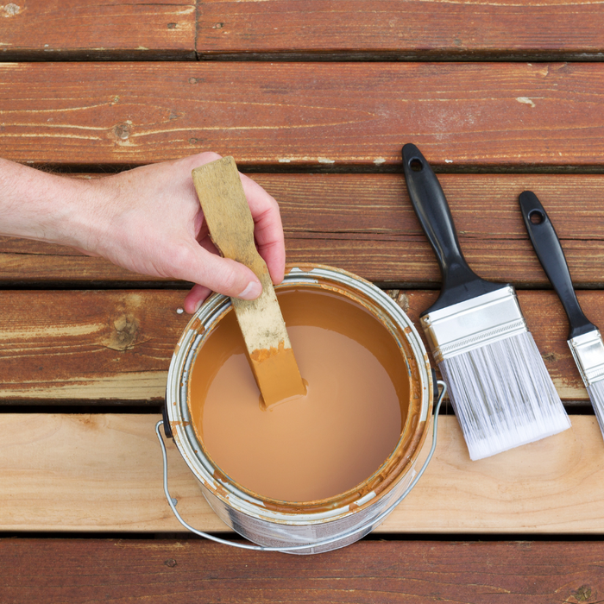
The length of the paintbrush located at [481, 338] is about 23.5 cm.
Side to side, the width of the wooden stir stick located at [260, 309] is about 2.9 cm.
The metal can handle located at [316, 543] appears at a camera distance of 50.3 cm.
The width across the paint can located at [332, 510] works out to 16.8 cm.
